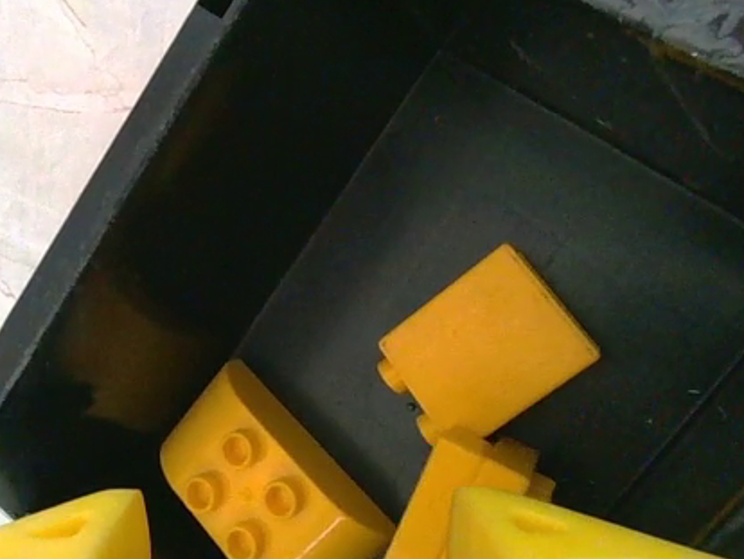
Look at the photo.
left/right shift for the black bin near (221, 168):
14 mm to the left
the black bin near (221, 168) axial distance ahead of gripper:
69 mm
